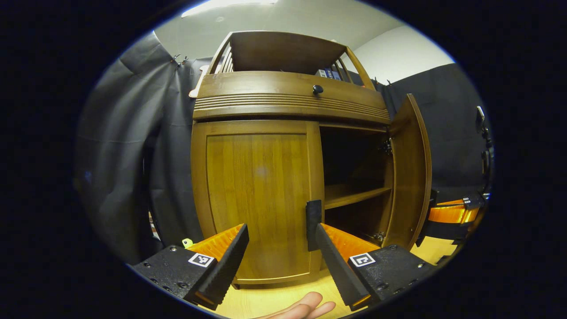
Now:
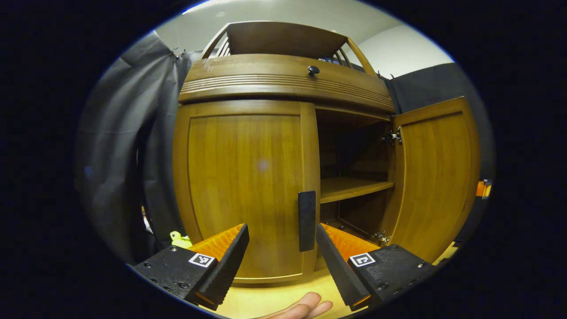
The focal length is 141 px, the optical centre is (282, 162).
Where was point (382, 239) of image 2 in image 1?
[381, 240]
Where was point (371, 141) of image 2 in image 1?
[369, 150]
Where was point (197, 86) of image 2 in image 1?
[210, 104]
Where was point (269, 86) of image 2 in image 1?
[278, 106]
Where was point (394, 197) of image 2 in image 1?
[390, 202]
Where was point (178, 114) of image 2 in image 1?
[192, 130]
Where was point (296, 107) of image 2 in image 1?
[303, 126]
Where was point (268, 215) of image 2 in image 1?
[280, 221]
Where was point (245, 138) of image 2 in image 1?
[259, 155]
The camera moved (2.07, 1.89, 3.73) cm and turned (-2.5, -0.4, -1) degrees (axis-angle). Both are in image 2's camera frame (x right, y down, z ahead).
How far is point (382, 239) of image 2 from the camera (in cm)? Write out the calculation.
Match in image 1: (381, 240)
Lens distortion: too large to triangulate
Depth by eye ~ 33.8 cm
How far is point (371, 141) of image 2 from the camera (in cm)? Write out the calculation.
Match in image 1: (369, 150)
Lens distortion: too large to triangulate
Depth by eye ~ 42.4 cm
